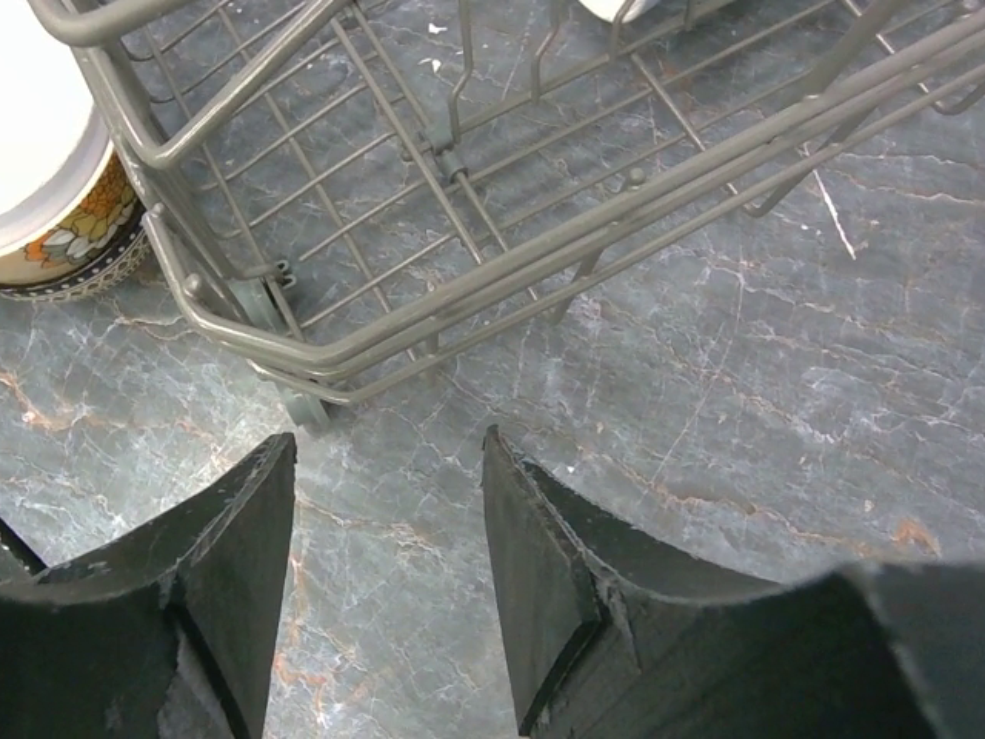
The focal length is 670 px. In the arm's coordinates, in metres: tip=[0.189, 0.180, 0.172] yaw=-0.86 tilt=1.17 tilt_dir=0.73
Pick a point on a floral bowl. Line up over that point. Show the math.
Floral bowl: pixel (76, 224)
Where the gripper would land: (416, 508)
Error right in the picture ≈ -0.130 m
Error up in the picture ≈ 0.104 m
Picture right, in the arm's axes = (cos(yaw), sin(yaw)) = (cos(-0.86), sin(-0.86)) = (0.652, -0.758)
Picture up, in the arm's axes = (-sin(yaw), cos(yaw)) = (0.758, 0.652)
Move = error right · picture right + error up · picture up = -0.130 · (0.652, -0.758) + 0.104 · (0.758, 0.652) = (-0.006, 0.166) m
Goal = tip + move = (0.189, 0.180) + (-0.006, 0.166) = (0.183, 0.346) m
Distance to move = √((-0.006)² + 0.166²) = 0.166 m
Lined up already (within 0.02 m)? 0.166 ≥ 0.02, so no
